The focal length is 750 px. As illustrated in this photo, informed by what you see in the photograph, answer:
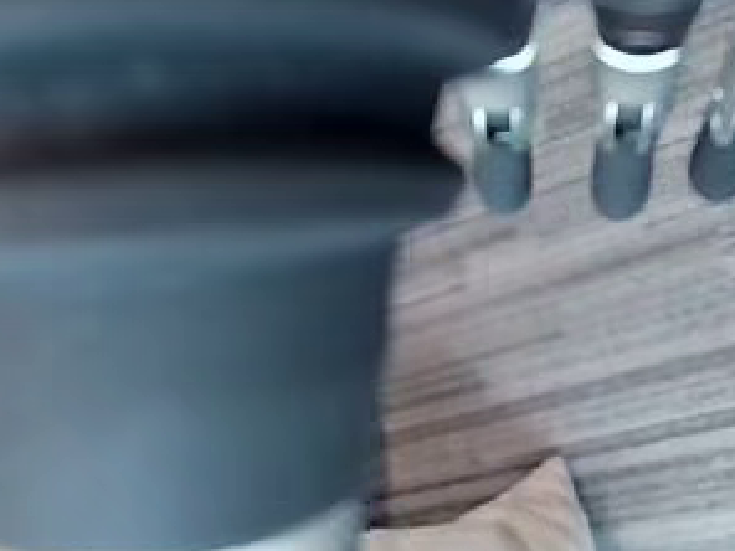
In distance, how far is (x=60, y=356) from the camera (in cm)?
7.2

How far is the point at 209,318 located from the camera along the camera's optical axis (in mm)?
69

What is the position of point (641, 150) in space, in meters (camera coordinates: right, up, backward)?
(0.058, 0.027, -0.157)

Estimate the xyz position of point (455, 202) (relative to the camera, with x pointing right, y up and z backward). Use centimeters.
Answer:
(0.9, 0.7, -7.4)

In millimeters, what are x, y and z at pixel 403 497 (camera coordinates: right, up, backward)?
(29, -185, -615)

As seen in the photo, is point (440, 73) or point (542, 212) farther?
point (542, 212)

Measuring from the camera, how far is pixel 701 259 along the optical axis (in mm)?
520

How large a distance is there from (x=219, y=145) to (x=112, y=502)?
38 millimetres

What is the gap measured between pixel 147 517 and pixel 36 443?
0.040 feet

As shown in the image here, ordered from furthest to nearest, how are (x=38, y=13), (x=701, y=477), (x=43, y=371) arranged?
(x=701, y=477) → (x=43, y=371) → (x=38, y=13)

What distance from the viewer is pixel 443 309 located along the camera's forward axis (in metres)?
0.64

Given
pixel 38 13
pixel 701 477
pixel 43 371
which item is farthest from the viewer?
pixel 701 477

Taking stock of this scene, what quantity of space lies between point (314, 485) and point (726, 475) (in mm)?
477

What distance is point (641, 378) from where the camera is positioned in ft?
1.71

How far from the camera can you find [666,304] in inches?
20.74

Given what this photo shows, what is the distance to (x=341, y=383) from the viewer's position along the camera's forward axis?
77 mm

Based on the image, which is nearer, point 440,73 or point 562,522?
point 440,73

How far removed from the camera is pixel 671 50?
0.13 metres

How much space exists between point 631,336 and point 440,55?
1.682 feet

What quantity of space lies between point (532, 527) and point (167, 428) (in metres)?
0.50

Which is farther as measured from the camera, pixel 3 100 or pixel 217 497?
pixel 217 497

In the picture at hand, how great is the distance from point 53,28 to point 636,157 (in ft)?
0.43

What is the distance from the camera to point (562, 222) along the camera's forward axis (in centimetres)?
59.6
